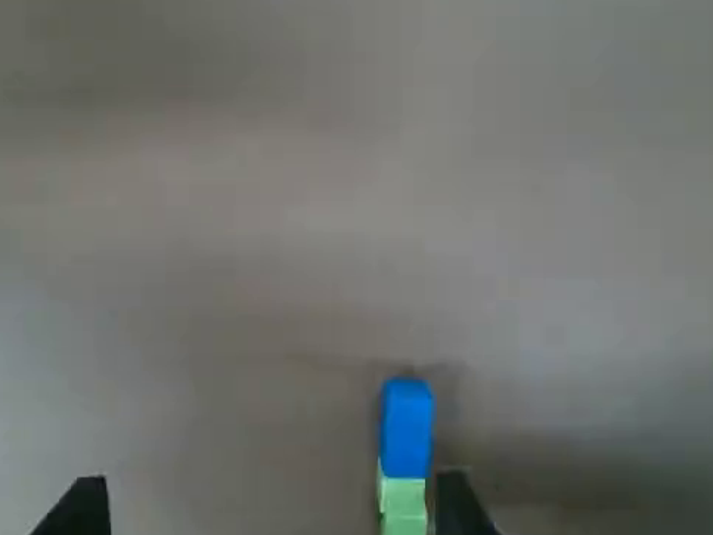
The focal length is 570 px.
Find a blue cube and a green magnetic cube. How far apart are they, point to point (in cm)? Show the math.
Blue cube: pixel (403, 427), depth ≈ 24.0 cm
Green magnetic cube: pixel (403, 531), depth ≈ 25.7 cm
Gap in the image plane ≈ 5.2 cm
Depth gap = 25.7 − 24.0 = 1.7 cm
Total distance = √(gap in the image plane² + depth gap²) = √(5.2² + 1.7²) = 5.5 cm
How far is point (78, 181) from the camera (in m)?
0.25
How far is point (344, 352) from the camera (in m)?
0.26
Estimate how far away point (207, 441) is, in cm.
27.1
